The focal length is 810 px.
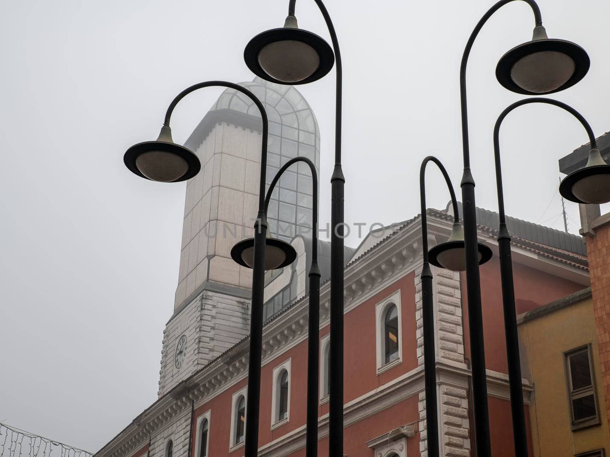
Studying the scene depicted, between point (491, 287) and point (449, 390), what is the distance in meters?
3.14

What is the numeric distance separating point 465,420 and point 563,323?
3.21 m

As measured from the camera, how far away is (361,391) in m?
20.8

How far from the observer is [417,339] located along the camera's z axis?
1914 cm

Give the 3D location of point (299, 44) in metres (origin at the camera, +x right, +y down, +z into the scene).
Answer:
(-0.05, -1.58, 6.97)

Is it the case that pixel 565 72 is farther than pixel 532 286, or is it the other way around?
pixel 532 286

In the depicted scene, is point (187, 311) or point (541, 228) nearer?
point (541, 228)

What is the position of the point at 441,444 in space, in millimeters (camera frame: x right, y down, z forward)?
(2975, 4714, 17763)

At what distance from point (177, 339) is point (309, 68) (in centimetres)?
3309

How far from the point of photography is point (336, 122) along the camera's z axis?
7.49 metres

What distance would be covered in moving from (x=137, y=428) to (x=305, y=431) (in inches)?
647

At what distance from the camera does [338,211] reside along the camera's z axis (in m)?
7.11

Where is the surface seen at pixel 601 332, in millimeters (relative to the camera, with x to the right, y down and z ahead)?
(5872, 2067, 16134)

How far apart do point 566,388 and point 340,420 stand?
13.3m

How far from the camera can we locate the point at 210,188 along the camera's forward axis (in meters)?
39.3

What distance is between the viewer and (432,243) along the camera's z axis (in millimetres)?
19935

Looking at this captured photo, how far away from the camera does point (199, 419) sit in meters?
30.6

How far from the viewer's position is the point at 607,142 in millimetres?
16870

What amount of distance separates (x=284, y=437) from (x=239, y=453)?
351 cm

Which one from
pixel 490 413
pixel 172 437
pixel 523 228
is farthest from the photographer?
pixel 172 437

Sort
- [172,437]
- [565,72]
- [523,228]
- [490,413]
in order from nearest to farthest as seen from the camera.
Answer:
[565,72]
[490,413]
[523,228]
[172,437]

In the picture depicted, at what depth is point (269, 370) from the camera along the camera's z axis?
2587 centimetres

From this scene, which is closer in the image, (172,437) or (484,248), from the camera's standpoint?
(484,248)
